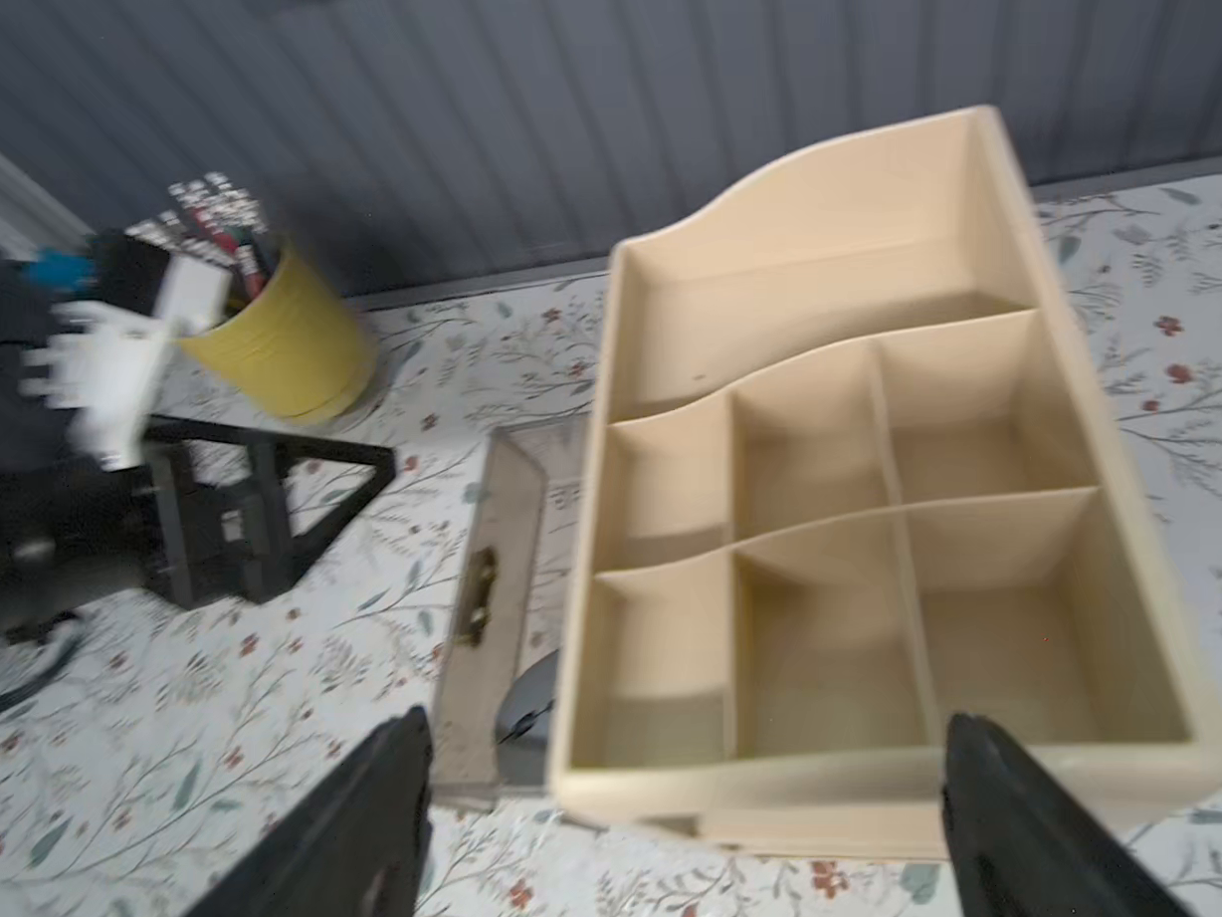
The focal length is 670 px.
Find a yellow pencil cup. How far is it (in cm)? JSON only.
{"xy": [295, 350], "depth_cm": 54.9}
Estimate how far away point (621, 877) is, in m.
0.389
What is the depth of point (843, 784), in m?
0.150
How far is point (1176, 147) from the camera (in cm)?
58.4
